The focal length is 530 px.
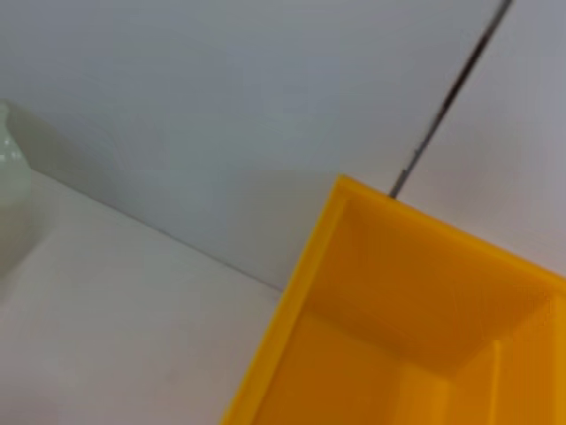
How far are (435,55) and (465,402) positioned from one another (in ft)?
0.695

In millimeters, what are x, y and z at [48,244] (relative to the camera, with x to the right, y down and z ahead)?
(-156, 20, 350)

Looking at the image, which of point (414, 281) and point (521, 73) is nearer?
point (521, 73)

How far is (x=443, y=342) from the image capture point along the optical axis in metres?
0.340

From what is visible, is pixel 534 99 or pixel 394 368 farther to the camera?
pixel 394 368

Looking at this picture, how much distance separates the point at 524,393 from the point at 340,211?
0.132 meters

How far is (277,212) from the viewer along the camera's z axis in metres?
0.324

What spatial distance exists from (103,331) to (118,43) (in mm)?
165

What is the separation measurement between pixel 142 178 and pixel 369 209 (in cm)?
15.2

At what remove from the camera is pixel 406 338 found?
0.351 m

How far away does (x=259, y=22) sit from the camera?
0.247 metres

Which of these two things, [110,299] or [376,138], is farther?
[110,299]

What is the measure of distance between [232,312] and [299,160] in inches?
4.74

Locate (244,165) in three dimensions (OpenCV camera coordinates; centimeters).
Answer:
(-2.6, -2.8, 30.9)

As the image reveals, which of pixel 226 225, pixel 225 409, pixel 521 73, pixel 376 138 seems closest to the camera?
pixel 521 73

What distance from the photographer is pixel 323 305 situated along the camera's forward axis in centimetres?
35.9

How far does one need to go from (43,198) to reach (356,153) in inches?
8.94

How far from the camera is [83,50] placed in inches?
11.74

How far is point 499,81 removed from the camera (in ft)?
0.762

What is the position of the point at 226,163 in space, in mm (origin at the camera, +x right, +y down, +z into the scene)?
(-36, -29, 313)

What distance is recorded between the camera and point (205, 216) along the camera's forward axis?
352 millimetres

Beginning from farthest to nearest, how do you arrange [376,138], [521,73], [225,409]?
1. [225,409]
2. [376,138]
3. [521,73]

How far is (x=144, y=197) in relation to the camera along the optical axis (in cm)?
36.1
